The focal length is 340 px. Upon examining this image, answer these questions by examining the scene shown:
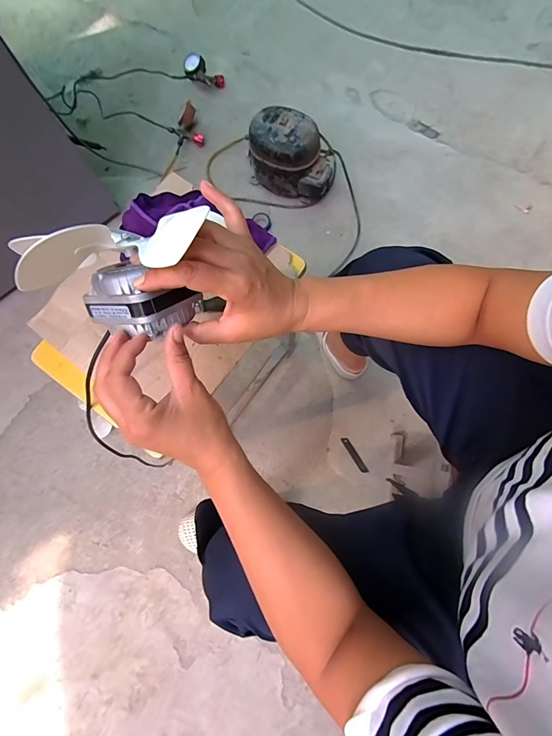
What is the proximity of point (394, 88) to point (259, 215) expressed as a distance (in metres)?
0.588

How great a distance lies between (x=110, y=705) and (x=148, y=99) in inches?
62.10

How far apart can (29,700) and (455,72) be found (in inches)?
76.97

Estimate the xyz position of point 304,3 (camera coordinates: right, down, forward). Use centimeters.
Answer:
(8.9, -113.9, 107.2)

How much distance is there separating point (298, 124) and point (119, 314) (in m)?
0.784

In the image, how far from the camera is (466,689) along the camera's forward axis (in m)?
0.230

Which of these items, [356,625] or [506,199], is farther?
[506,199]

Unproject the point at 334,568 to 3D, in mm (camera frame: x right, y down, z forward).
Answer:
(55, 190, 326)

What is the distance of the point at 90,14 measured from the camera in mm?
1138

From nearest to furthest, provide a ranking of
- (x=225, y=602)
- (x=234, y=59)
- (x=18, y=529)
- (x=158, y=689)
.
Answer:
(x=225, y=602), (x=158, y=689), (x=18, y=529), (x=234, y=59)

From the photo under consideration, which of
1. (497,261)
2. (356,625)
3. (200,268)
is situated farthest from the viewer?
(497,261)

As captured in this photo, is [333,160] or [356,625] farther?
[333,160]

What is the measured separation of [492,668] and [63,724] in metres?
0.989

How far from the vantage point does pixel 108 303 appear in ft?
0.950

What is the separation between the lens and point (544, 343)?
28.5 centimetres

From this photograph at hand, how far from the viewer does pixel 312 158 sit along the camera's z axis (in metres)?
0.854

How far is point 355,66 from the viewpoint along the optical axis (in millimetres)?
1058

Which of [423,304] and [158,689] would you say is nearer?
[423,304]

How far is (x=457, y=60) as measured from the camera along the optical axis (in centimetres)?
102.4

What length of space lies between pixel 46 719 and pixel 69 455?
554mm

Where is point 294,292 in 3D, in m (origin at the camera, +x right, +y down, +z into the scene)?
(0.017, -0.073, 0.332)

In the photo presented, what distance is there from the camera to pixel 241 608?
35.0 centimetres

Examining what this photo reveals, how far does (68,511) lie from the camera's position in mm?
837
